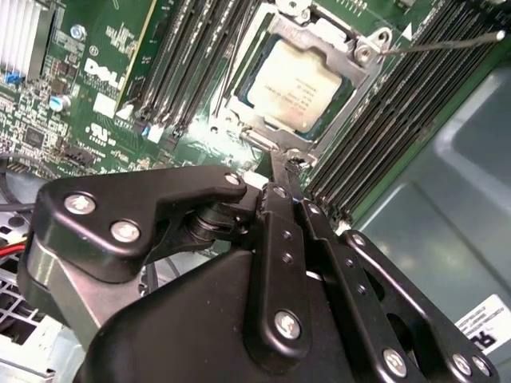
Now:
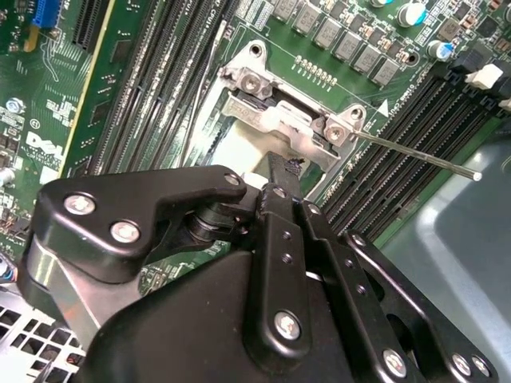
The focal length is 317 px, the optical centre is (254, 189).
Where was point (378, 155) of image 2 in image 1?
[401, 77]
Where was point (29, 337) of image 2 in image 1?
hidden
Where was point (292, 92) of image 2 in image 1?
[328, 14]
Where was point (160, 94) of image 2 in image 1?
[211, 18]
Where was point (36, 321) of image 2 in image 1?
hidden
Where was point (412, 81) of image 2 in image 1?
[434, 5]
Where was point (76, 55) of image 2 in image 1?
out of view
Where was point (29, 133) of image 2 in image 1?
[88, 60]
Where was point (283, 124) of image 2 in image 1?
[321, 41]
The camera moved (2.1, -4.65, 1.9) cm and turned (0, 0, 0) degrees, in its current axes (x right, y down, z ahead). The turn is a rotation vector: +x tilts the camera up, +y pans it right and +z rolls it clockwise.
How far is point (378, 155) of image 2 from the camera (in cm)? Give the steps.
In image 1: (401, 77)
Lens distortion: small
With the camera's turn undone = (401, 77) rotated by (0, 0, 0) degrees = (401, 77)
Disparity in y = 77 - 155 = -78 px
Pixels from centre = 77 - 189 = -112 px
Depth = (focal length * move down - pixels from centre * move ahead) / disparity = (317 * (-4.65) - (-112) * 1.9) / (-78) = (-1474.05 - (-212.8)) / (-78) = -1261.25 / (-78) = 16.2 cm
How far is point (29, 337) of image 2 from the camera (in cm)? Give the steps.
In image 1: hidden, so can't triangulate
Estimated depth ≈ 23.3 cm
